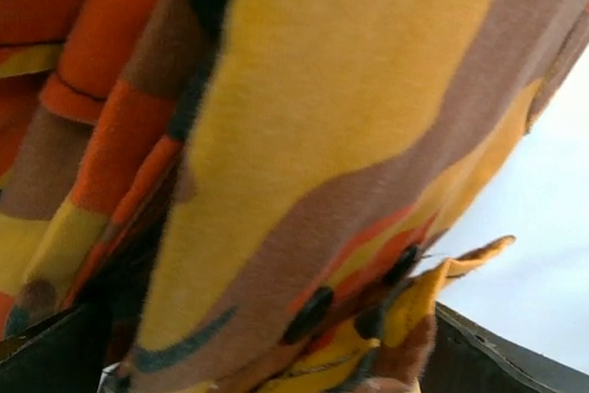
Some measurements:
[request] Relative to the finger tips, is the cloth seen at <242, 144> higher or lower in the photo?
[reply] higher
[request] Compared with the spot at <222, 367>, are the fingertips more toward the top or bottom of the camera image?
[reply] top
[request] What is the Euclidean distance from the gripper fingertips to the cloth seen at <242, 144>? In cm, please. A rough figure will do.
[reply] 7
